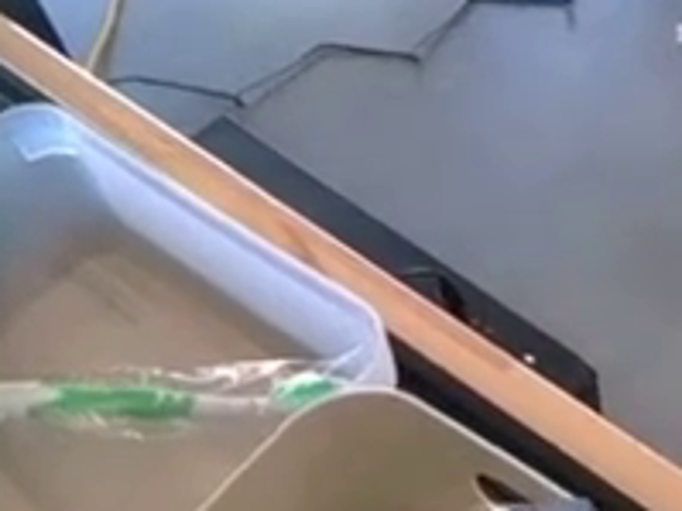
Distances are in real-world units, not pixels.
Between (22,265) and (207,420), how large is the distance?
11.8 centimetres

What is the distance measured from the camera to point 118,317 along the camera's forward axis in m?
0.432

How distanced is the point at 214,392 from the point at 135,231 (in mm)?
92

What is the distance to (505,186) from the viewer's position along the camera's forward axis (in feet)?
5.335

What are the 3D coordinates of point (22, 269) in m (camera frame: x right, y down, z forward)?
(-0.115, 0.006, 0.445)

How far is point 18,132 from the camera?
1.377 feet

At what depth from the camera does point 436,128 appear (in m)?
1.741

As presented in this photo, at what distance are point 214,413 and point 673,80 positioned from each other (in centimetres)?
146.2

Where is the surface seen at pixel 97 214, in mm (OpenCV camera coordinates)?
(-87, -14, 440)

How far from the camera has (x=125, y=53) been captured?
2063 millimetres

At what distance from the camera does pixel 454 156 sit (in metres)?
1.694

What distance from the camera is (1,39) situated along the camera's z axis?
55.8 cm

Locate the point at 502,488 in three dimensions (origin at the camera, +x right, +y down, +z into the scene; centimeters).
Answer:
(4.1, 5.9, 27.5)

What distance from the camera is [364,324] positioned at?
1.058 feet

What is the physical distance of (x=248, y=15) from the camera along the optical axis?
6.693 feet

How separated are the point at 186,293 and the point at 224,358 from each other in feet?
0.109
